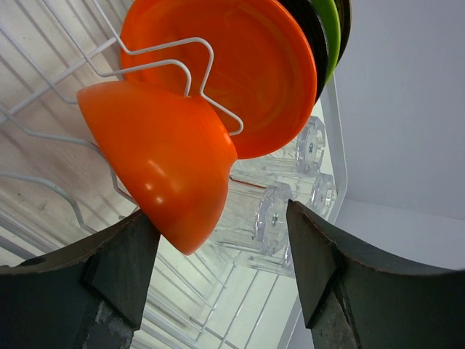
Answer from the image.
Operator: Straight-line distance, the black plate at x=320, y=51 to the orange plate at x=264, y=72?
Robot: 1.6 inches
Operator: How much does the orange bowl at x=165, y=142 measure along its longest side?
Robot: 2.9 inches
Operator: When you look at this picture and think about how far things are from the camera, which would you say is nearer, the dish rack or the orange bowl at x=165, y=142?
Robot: the orange bowl
